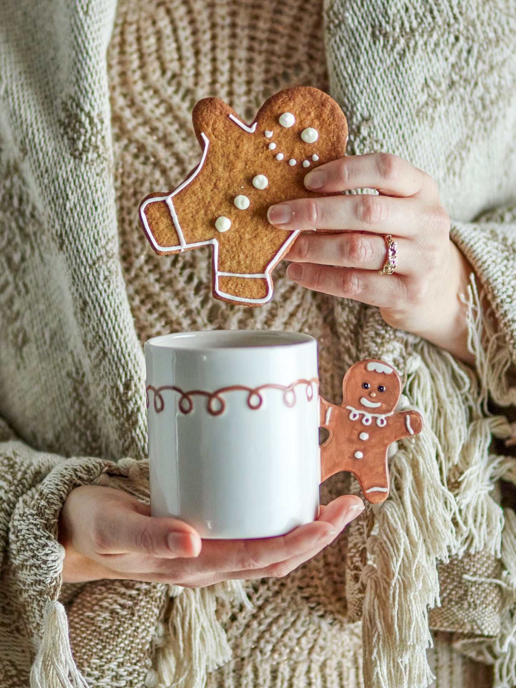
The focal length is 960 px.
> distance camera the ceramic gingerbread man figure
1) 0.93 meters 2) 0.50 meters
2) 0.50 meters
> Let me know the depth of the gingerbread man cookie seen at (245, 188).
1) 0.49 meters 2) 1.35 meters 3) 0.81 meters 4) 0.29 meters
1) 0.49 meters
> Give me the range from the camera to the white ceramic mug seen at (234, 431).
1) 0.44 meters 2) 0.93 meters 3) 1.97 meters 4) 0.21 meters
1) 0.44 meters
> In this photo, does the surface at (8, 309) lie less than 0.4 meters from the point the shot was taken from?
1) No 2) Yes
1) No
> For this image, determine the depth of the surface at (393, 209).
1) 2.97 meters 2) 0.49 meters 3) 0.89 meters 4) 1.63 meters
2) 0.49 meters
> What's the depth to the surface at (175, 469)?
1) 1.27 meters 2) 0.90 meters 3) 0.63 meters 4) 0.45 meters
4) 0.45 meters
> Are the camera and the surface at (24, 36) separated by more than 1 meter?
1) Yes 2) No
2) No
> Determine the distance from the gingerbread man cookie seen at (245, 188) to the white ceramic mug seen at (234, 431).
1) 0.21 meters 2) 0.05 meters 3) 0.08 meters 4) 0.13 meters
4) 0.13 meters
